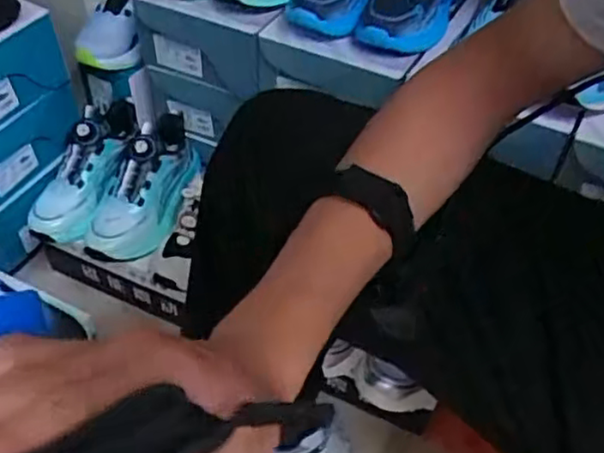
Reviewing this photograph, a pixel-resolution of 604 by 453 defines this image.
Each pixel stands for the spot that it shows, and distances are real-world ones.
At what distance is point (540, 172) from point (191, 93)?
1.736ft

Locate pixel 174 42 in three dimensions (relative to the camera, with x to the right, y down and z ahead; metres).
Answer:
(-0.184, -0.266, 0.954)

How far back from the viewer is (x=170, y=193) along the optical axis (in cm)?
98.8

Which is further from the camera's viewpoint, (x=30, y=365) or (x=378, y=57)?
(x=378, y=57)

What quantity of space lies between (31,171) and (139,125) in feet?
0.580

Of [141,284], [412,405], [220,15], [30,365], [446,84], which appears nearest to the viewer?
[30,365]

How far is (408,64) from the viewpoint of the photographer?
2.651 ft

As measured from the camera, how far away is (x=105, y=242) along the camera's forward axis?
3.122ft

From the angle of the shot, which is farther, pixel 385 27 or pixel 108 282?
pixel 108 282

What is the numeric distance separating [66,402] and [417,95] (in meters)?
0.296

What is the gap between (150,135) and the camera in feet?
3.345

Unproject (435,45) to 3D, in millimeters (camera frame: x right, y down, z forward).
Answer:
(171, -232, 832)

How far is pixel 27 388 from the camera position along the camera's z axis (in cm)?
21.3

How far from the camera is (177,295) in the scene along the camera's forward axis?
93.8cm

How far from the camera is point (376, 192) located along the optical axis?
0.368 meters

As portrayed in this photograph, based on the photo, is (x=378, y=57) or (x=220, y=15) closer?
(x=378, y=57)

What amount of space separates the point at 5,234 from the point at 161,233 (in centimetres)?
24.6

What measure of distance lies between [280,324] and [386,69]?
541mm

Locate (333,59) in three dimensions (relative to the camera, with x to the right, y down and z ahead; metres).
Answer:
(0.040, -0.214, 0.838)

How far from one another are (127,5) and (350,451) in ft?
2.356

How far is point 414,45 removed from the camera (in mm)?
815

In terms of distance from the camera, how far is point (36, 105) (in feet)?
3.170

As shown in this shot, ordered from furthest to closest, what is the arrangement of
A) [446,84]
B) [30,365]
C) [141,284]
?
[141,284] > [446,84] > [30,365]
